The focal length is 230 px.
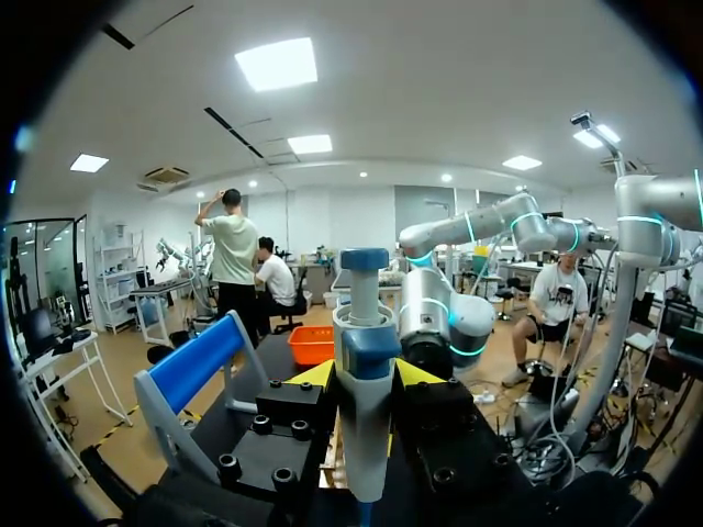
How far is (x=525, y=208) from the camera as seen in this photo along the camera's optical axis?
0.564 m

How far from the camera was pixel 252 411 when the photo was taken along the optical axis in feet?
1.523

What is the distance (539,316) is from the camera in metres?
1.473

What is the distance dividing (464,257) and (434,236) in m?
4.801

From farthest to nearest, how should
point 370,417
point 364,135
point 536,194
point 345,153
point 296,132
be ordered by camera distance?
point 536,194 → point 345,153 → point 364,135 → point 296,132 → point 370,417

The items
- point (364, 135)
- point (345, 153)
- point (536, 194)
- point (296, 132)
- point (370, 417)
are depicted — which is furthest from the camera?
point (536, 194)

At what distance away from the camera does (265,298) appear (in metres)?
2.618

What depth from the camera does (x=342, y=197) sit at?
537.7 cm

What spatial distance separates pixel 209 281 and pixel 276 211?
116.57 inches

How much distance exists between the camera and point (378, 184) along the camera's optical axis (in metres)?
5.424

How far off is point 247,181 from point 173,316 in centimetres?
307.9

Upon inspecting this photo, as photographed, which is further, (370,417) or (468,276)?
(468,276)

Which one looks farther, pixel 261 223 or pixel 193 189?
pixel 261 223

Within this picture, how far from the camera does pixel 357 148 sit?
133.21 inches

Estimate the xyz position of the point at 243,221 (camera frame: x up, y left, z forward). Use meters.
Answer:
(0.460, 1.023, 1.772)

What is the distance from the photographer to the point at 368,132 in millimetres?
2757

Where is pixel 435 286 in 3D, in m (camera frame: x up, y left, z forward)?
(-0.023, -0.150, 0.466)

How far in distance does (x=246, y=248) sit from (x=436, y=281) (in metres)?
1.792

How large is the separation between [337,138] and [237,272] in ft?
7.741

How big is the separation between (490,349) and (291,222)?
16.190 feet

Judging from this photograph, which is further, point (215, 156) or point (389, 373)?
point (215, 156)

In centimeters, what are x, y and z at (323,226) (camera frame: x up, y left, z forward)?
(115.3, 94.2, 544.1)

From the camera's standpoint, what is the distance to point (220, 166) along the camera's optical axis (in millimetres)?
3164
